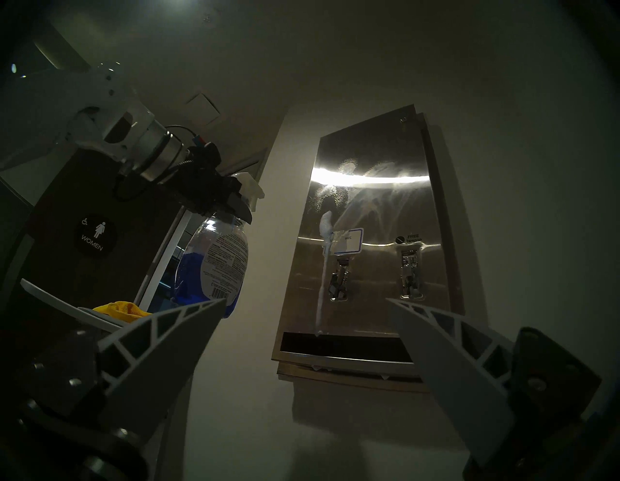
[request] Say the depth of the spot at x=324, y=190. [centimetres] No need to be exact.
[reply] The spot at x=324, y=190 sits about 61 cm away.
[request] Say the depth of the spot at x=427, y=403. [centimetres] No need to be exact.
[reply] The spot at x=427, y=403 sits about 31 cm away.
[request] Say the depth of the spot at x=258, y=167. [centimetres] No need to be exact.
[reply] The spot at x=258, y=167 sits about 180 cm away.
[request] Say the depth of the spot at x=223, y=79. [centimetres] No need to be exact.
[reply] The spot at x=223, y=79 sits about 162 cm away.
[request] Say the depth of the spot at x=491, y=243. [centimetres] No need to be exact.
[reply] The spot at x=491, y=243 sits about 38 cm away.
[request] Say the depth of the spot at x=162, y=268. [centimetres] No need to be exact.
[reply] The spot at x=162, y=268 sits about 184 cm away.
